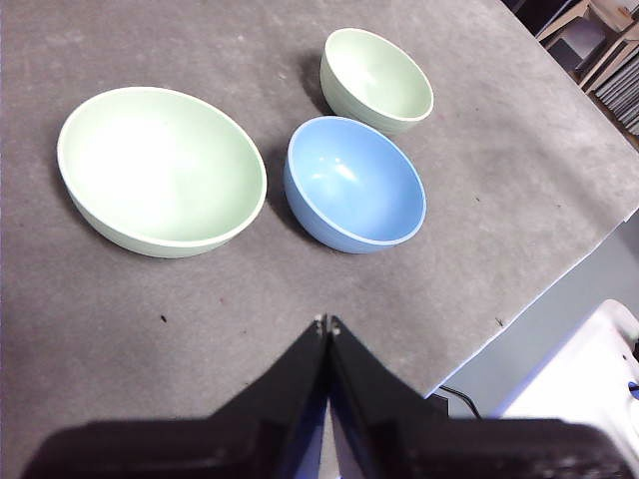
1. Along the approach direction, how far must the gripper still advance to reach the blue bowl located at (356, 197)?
31.8 centimetres
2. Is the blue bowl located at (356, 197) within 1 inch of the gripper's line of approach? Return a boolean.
False
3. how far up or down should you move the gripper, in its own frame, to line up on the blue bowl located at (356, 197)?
Down: 4.5 centimetres
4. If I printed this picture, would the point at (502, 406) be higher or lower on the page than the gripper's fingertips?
Lower
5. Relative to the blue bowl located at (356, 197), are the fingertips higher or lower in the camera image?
Lower
